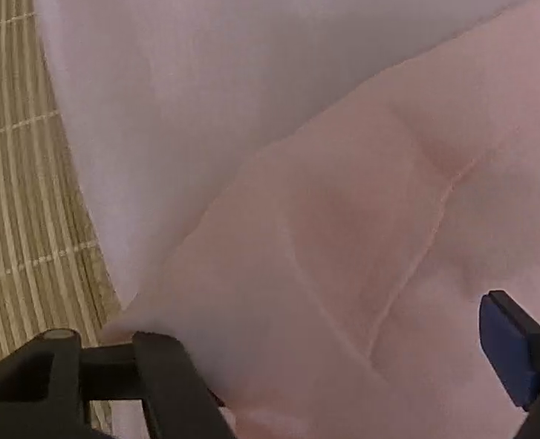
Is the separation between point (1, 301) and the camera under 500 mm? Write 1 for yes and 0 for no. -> 1
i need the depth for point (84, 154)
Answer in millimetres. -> It's about 221 mm away.
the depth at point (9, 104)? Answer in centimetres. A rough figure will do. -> 24 cm or so.
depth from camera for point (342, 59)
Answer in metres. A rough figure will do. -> About 0.23 m.
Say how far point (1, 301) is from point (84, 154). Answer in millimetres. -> Just about 68 mm.
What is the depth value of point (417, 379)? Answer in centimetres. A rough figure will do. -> About 18 cm from the camera.
